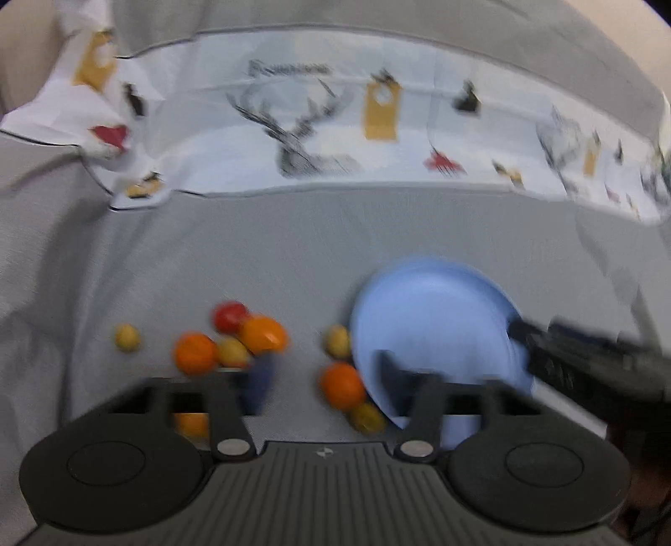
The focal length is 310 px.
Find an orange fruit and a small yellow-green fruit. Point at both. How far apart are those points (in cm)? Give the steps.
Orange fruit: pixel (341, 384), depth ≈ 23.9 cm
Small yellow-green fruit: pixel (126, 336), depth ≈ 24.3 cm
Gap across the image ≈ 19.9 cm
Depth gap = 24.3 − 23.9 = 0.4 cm
Straight-line distance = √(gap across the image² + depth gap²) = √(19.9² + 0.4²) = 19.9 cm
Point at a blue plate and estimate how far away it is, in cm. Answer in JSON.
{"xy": [434, 311], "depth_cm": 31.7}
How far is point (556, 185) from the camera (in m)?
0.530
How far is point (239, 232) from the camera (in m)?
0.353
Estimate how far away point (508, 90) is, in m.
0.451
